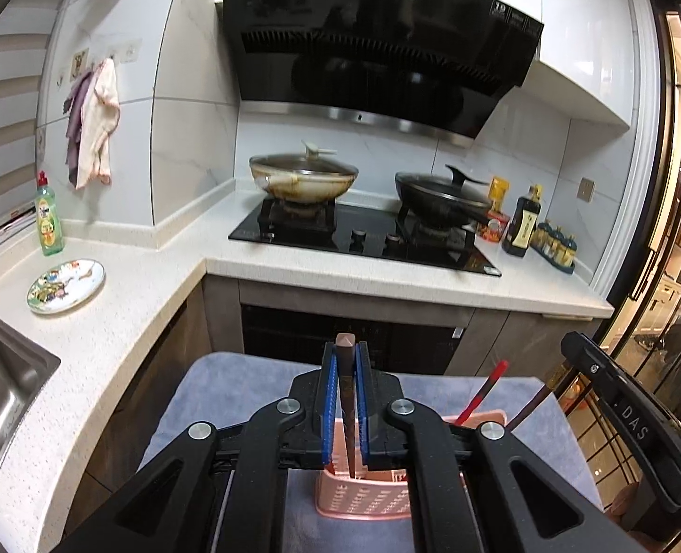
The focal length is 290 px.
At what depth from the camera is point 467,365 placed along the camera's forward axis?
800 mm

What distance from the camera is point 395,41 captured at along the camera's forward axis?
1.925ft

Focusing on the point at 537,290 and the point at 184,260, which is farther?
the point at 537,290

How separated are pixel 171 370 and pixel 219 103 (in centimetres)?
80.1

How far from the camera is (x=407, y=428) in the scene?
0.070 metres

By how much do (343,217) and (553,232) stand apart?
35.33 inches

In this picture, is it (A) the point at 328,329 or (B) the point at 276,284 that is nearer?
(B) the point at 276,284

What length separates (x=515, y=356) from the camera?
78.9cm

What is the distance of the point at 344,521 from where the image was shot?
9.81 inches

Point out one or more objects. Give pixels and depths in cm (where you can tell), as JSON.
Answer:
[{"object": "white L-shaped counter", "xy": [124, 327], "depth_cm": 36.9}, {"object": "grey-blue cloth", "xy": [232, 383], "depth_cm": 41.4}, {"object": "red chopstick", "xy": [482, 393], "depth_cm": 23.2}, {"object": "dark brown chopstick", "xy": [346, 393]}, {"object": "patterned plate", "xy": [66, 285]}, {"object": "green dish soap bottle", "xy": [49, 219]}]

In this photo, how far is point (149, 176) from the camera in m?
0.518

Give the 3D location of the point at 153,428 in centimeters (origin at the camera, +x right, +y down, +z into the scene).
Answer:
(-34.7, 28.0, 39.9)

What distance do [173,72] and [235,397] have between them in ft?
2.280

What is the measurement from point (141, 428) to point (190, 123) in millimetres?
726

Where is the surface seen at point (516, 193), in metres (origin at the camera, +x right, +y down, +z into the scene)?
(0.799, -0.376, 1.102)

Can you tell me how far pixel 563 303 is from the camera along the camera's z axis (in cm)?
67.5

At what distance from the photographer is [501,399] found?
1.413ft

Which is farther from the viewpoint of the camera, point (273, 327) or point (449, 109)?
point (449, 109)
